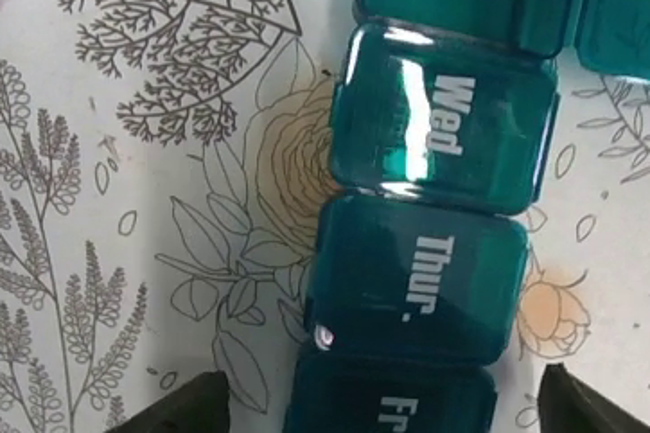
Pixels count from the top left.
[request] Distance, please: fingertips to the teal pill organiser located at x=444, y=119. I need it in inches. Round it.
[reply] 2 inches.
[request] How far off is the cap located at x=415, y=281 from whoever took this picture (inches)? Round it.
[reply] 5 inches.
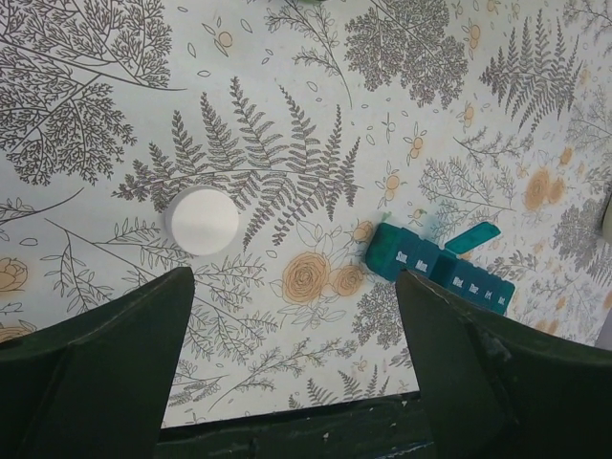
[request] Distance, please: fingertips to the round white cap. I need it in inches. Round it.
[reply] 3 inches.
